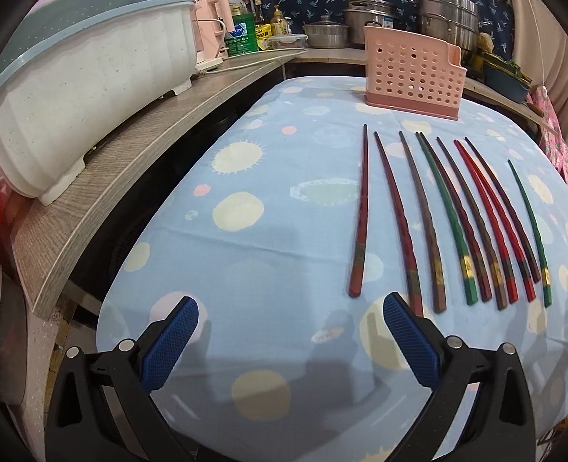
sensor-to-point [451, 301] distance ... 0.122 m
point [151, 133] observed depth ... 0.209 m
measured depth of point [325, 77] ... 0.465 m
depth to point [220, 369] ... 0.118 m
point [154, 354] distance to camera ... 0.065 m
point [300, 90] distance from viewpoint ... 0.396 m
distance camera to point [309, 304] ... 0.141 m
